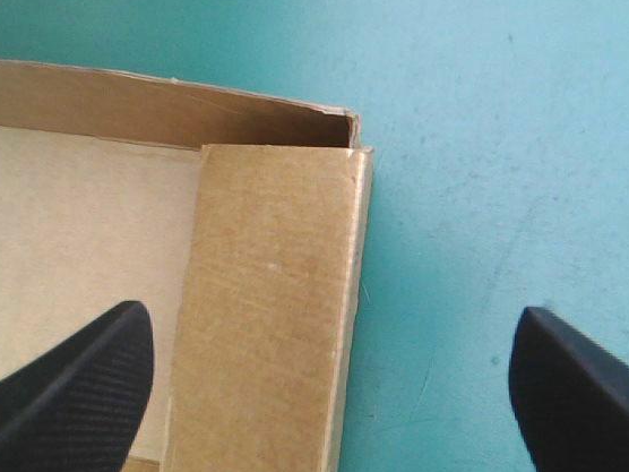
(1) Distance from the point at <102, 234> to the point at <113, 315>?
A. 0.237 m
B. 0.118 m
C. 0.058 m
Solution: A
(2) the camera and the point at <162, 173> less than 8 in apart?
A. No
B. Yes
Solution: A
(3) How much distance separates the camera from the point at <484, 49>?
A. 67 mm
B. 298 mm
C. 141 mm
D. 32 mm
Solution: B
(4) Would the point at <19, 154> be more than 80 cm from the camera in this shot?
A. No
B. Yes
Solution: A
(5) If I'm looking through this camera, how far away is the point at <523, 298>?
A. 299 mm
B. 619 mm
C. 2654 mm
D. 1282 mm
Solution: A
